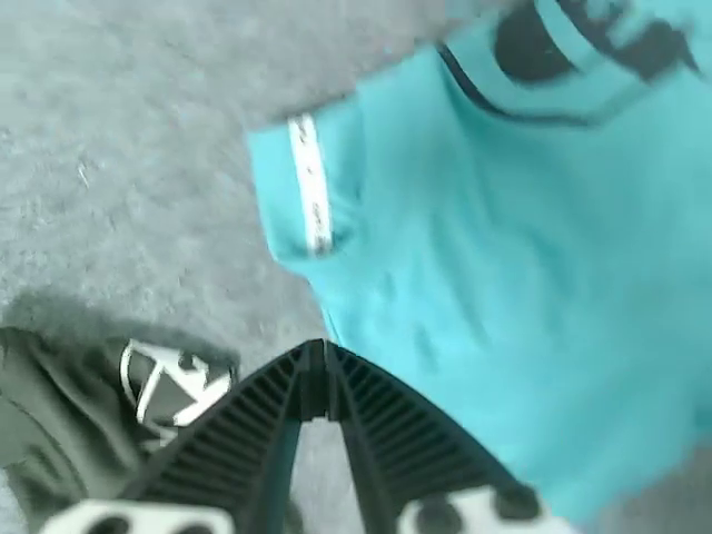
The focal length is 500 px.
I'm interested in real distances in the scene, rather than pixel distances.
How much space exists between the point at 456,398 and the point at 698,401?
97 mm

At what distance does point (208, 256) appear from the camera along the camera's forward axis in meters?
0.255

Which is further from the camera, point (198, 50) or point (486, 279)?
point (198, 50)

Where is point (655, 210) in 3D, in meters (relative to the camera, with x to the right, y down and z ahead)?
(0.123, -0.024, 0.206)

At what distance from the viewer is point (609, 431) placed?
210mm

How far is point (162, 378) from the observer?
9.31 inches

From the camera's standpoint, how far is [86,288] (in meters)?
0.272

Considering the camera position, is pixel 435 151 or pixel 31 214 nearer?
pixel 435 151

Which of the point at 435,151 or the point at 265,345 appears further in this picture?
the point at 265,345

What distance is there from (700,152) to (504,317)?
0.101 meters

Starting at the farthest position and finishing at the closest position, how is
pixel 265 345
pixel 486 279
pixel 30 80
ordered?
pixel 30 80, pixel 265 345, pixel 486 279

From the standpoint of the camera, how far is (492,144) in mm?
220

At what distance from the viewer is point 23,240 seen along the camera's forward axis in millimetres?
280

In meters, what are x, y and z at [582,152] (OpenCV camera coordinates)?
(0.096, -0.049, 0.212)

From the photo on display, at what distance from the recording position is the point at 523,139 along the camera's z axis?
218mm

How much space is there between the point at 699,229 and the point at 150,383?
24.7 centimetres

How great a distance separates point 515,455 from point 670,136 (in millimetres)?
148

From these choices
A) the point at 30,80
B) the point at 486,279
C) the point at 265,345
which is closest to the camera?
the point at 486,279

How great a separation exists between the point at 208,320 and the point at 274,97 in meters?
0.116

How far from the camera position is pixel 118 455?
22.4 centimetres

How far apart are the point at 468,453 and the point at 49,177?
0.906ft

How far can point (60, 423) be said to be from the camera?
0.737 ft

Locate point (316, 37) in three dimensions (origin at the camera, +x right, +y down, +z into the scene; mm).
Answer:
(-18, -110, 239)
